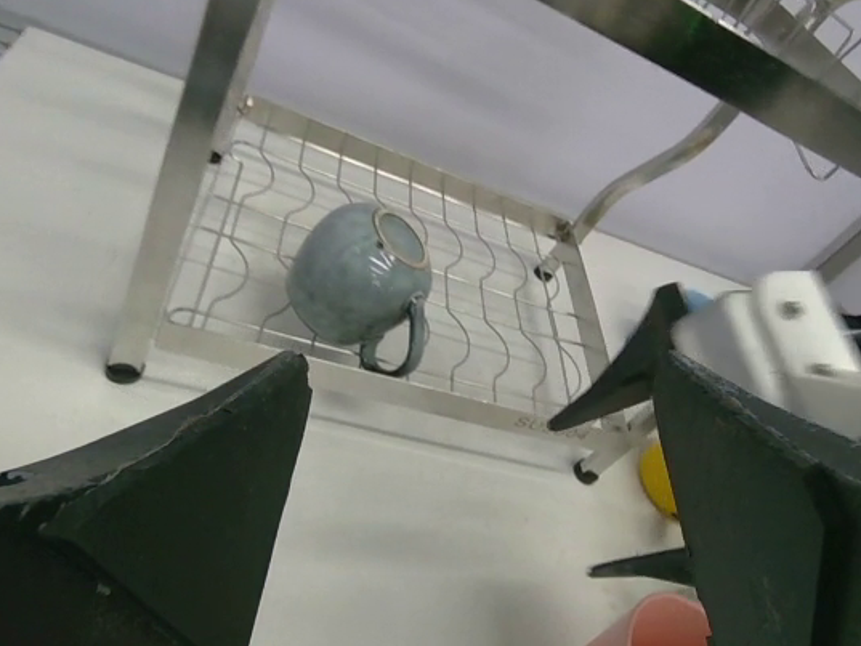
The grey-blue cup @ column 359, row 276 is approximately 9.9 cm in width.
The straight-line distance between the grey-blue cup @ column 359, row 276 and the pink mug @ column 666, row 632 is 29.4 cm.
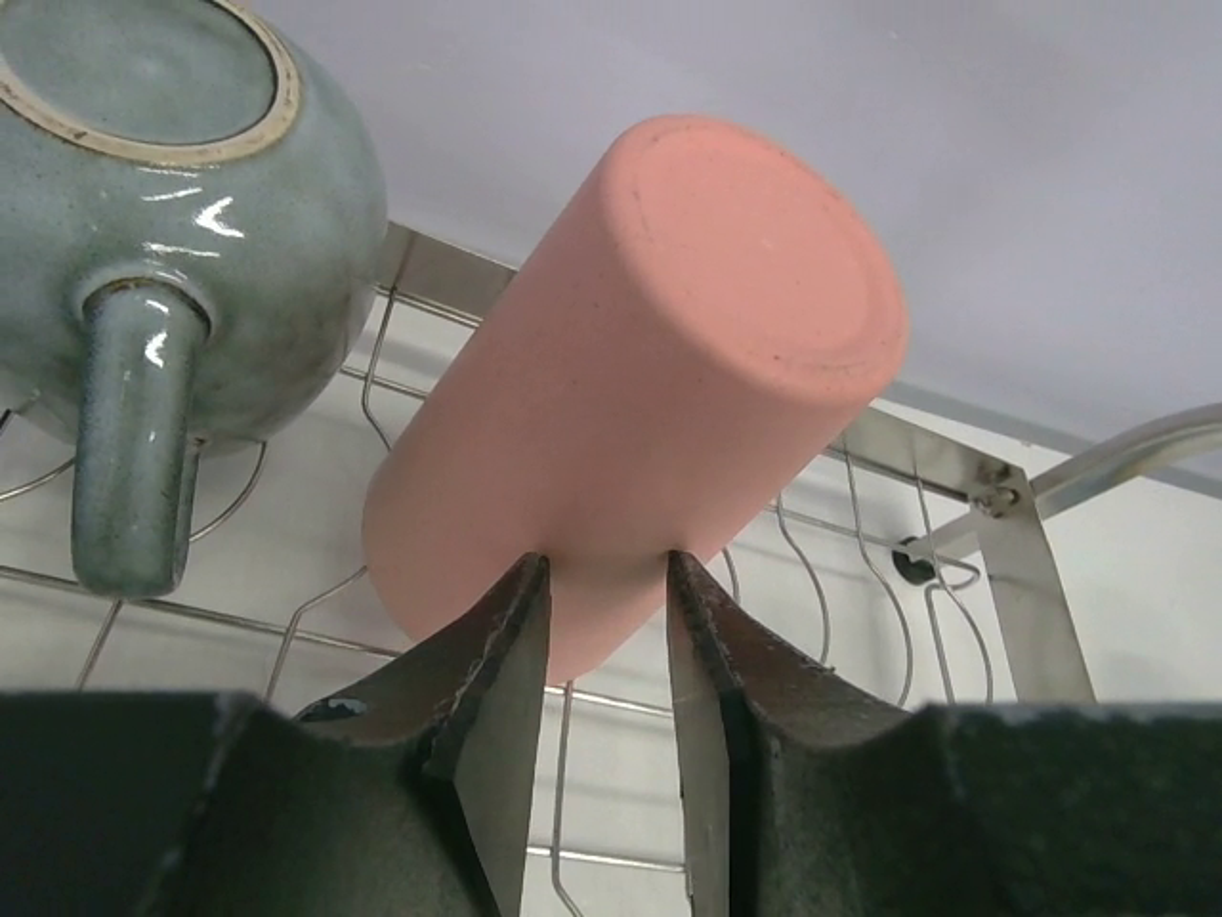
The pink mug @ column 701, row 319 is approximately 6.0 cm in width.
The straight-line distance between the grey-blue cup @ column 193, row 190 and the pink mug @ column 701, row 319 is 9.0 cm.
